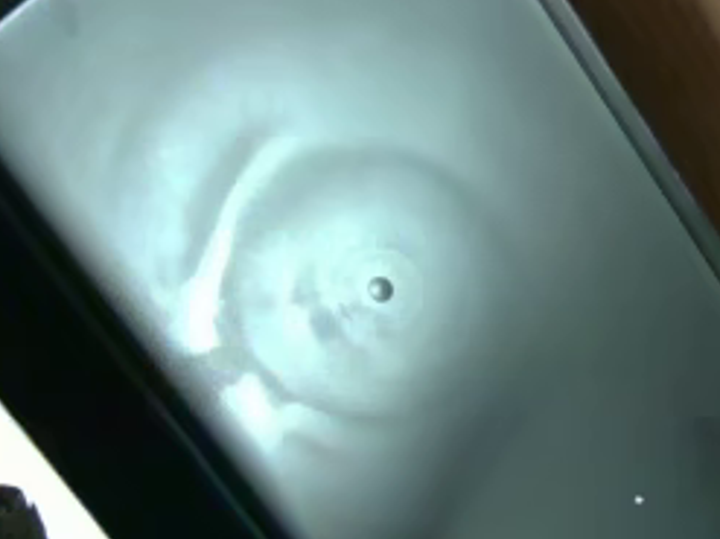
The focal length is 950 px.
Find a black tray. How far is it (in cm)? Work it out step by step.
Location: (231, 147)
Endpoints: (64, 474), (631, 112)
Size in the image = sqrt((631 - 64)**2 + (474 - 112)**2) = 673 px
Actual size ~ 18.7 cm
Depth = focal length * actual size / size in the image = 950 * 18.7 / 673 = 26.4 cm
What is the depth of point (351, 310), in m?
0.278
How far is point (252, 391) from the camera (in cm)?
29.0
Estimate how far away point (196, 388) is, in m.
0.293
